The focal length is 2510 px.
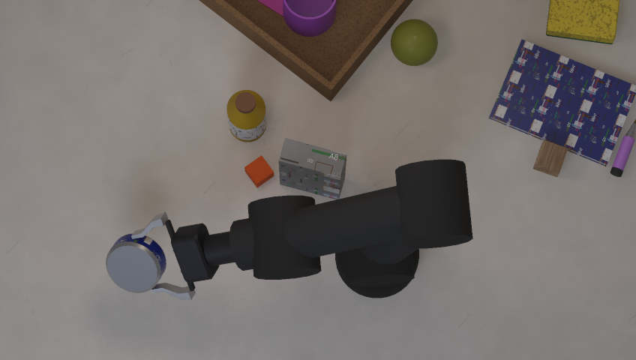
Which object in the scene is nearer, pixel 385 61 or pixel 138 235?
pixel 138 235

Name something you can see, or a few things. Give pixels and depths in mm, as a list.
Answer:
- box [312,169]: 3676 mm
- can [136,263]: 3668 mm

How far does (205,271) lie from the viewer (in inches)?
143.11

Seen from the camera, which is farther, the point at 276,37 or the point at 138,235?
the point at 276,37

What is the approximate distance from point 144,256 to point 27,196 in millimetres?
281

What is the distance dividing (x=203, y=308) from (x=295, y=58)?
40.5 centimetres

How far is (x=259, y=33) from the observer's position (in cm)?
382.0

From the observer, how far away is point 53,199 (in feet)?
12.612

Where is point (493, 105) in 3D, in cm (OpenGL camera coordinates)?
(27.2, 11.5, -387.7)

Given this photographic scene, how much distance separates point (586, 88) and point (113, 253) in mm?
781

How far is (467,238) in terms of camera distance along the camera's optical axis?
3424 mm

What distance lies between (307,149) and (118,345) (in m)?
0.428

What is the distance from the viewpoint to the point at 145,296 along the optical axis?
12.517ft

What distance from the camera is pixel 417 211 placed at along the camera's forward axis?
3.394 meters

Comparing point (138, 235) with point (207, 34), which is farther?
point (207, 34)

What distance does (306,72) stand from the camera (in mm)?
3816

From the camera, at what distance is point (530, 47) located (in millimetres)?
3880

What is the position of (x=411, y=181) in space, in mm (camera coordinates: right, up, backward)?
(127, -3, -3404)
